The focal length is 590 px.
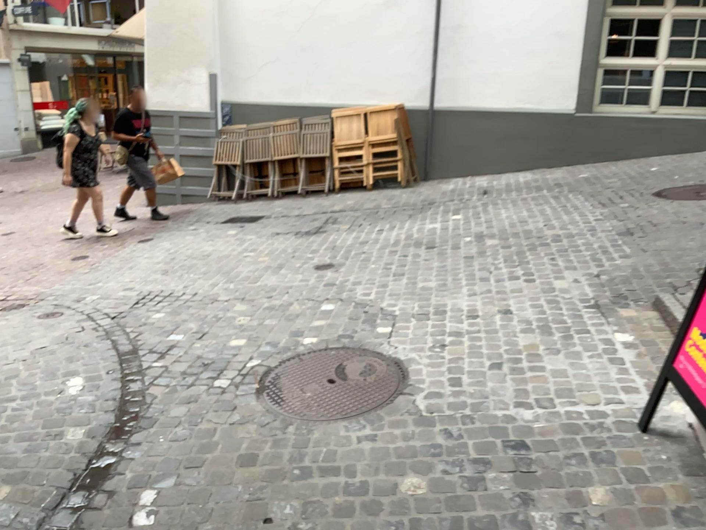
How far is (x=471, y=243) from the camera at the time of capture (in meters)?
4.75

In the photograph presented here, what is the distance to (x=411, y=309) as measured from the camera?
3.66 meters

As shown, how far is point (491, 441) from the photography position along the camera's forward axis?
7.64ft

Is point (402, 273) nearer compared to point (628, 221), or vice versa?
point (402, 273)

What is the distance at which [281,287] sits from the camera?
4324mm

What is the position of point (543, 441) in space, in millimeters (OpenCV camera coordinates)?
(761, 684, 2299)

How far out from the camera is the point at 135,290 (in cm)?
456

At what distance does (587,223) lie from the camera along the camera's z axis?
4824 millimetres

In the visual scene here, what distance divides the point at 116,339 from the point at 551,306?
2609 mm

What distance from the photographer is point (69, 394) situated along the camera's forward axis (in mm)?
2863

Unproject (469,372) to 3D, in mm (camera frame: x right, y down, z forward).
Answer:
(586, 516, 2852)

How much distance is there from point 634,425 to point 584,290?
1.43m

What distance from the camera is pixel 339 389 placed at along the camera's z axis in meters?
2.82

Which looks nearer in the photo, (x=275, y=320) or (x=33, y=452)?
(x=33, y=452)

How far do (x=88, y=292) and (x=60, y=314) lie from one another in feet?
1.67

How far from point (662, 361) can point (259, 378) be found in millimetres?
1946

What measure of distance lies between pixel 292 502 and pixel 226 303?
2.19m

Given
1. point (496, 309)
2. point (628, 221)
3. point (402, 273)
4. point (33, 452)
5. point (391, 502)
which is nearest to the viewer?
point (391, 502)

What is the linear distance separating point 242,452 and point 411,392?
0.81 m

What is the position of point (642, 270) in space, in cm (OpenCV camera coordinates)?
(191, 3, 383)

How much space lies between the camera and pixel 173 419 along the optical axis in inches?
106

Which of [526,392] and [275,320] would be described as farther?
[275,320]

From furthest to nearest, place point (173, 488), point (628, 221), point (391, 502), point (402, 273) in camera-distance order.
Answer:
1. point (628, 221)
2. point (402, 273)
3. point (173, 488)
4. point (391, 502)
